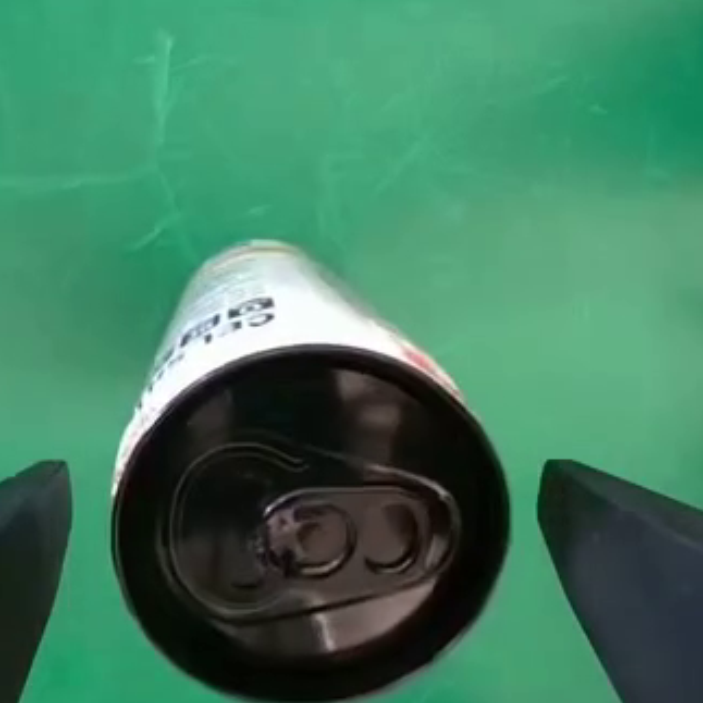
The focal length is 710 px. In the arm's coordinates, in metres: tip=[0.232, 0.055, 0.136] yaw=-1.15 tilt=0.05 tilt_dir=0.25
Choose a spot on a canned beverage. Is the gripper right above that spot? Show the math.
Canned beverage: at (314, 508)
Spot straight below the gripper: (325, 501)
Error right in the image ~ -0.003 m
Error up in the image ~ 0.006 m
Image right, in the arm's axes = (cos(yaw), sin(yaw)) = (cos(-1.15), sin(-1.15)) = (0.408, -0.913)
Image up, in the arm's axes = (-sin(yaw), cos(yaw)) = (0.913, 0.408)
Move = error right * image right + error up * image up = -0.003 * (0.408, -0.913) + 0.006 * (0.913, 0.408) = (0.004, 0.005) m
Target = tip + move = (0.232, 0.055) + (0.004, 0.005) = (0.236, 0.060) m
Distance to move = sqrt(0.004**2 + 0.005**2) = 0.006 m
Lined up (within 0.02 m)? 0.006 < 0.02, so yes
